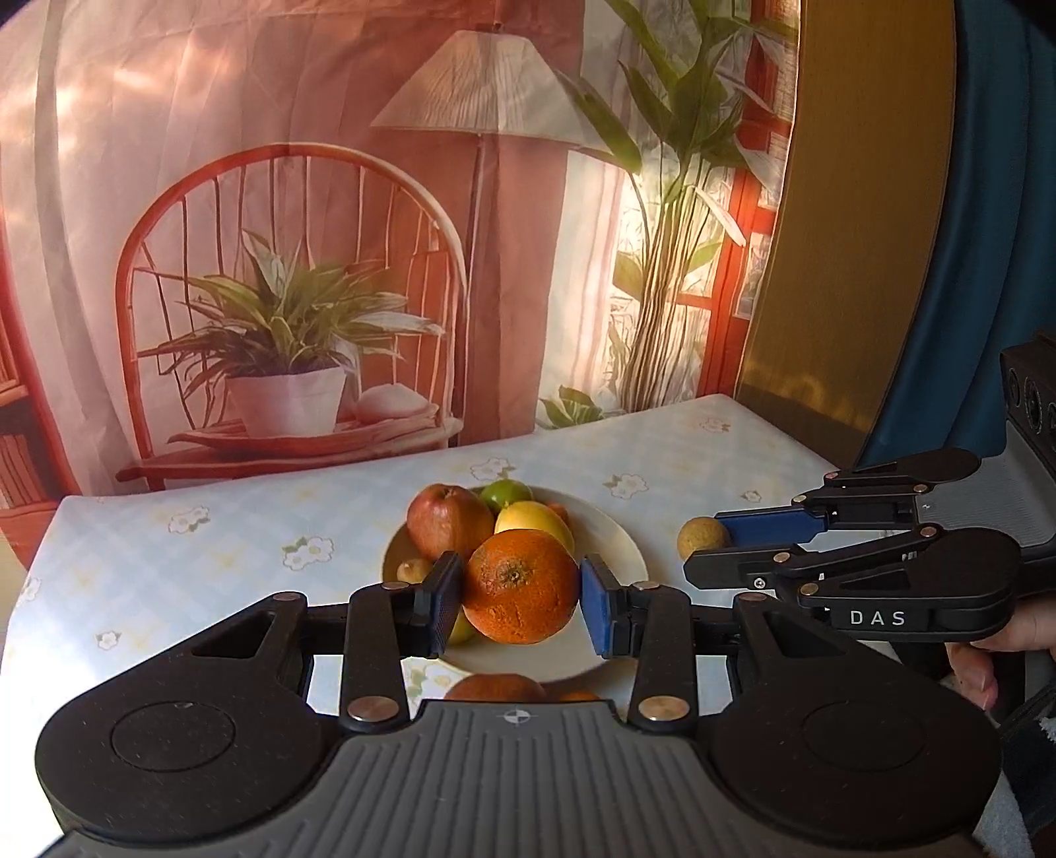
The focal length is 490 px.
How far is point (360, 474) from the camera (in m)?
0.442
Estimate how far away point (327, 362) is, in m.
0.480
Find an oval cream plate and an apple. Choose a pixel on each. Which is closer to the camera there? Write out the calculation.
Oval cream plate: at (562, 657), depth ≈ 28.6 cm
Apple: at (445, 517), depth ≈ 32.3 cm
Depths: 28.6 < 32.3
Closer to the camera: oval cream plate
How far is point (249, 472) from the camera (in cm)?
51.3
